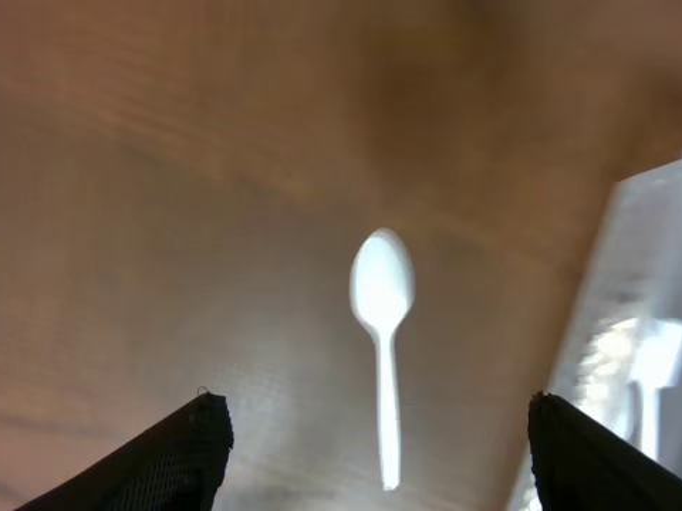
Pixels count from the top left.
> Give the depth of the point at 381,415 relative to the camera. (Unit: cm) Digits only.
30.7
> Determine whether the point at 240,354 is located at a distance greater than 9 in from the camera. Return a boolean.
true
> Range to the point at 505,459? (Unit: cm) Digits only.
30.6
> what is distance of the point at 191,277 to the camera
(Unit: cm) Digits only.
30.5
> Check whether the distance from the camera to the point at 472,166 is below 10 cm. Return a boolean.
false
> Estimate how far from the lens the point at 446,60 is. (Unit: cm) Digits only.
29.5
